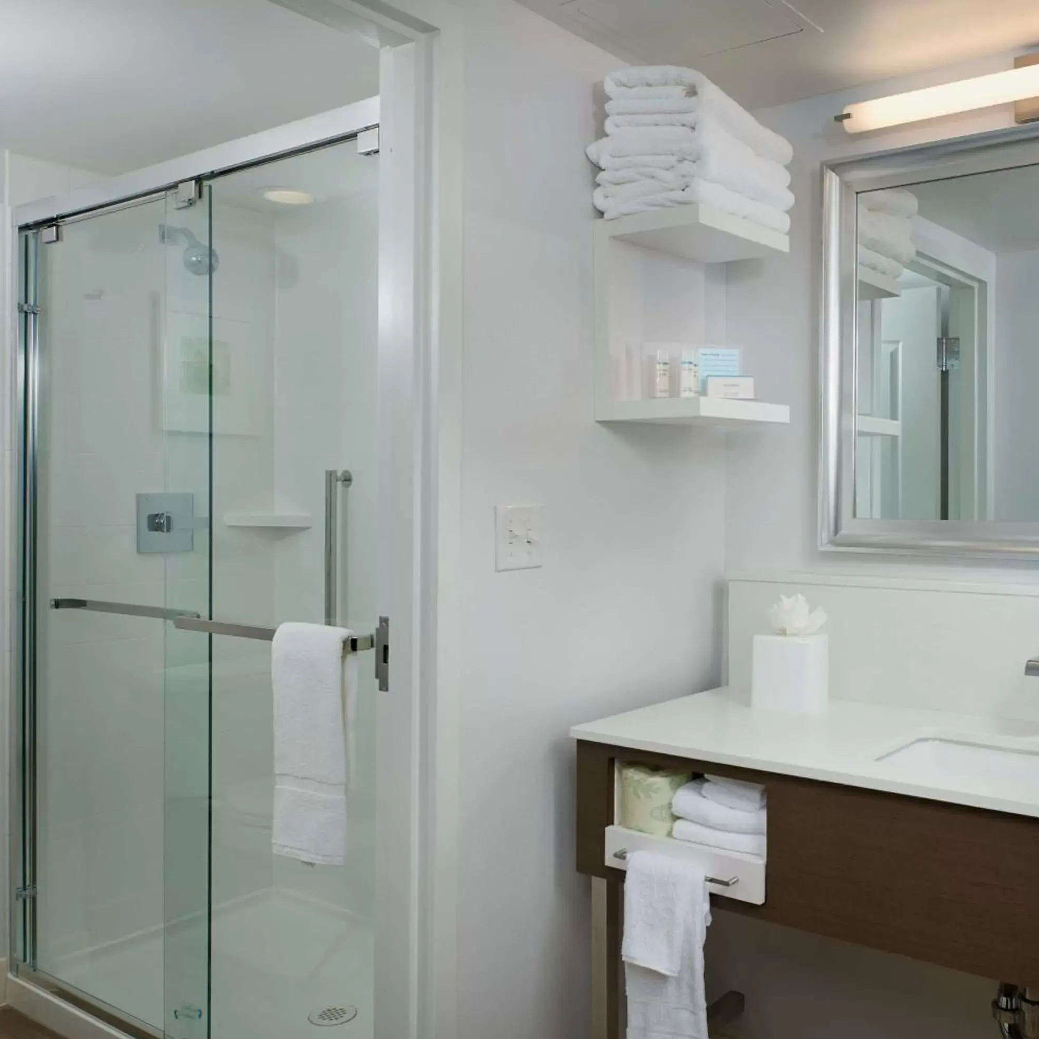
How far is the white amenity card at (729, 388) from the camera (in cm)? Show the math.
Edge pixels: (703, 388), (755, 388)
True size ≈ 9.5 cm
Apparent size = 755 - 703 = 52 px
Focal length ≈ 1070 px
Distance from the camera = focal length * true size / apparent size = 1070 * 9.5 / 52 = 195.5 cm
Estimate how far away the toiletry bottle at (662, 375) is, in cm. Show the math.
Edge pixels: (662, 348), (662, 397)
True size ≈ 9.3 cm
Apparent size = 397 - 348 = 49 px
Distance from the camera = focal length * true size / apparent size = 1070 * 9.3 / 49 = 203.1 cm
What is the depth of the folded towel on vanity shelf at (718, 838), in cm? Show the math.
Edge pixels: (672, 828), (766, 846)
True size ≈ 15.4 cm
Apparent size = sqrt((766 - 672)^2 + (846 - 828)^2) = 96 px
Distance from the camera = focal length * true size / apparent size = 1070 * 15.4 / 96 = 171.6 cm
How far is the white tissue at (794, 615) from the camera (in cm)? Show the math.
Edge pixels: (768, 615), (826, 615)
True size ≈ 10.9 cm
Apparent size = 826 - 768 = 58 px
Distance from the camera = focal length * true size / apparent size = 1070 * 10.9 / 58 = 201.1 cm
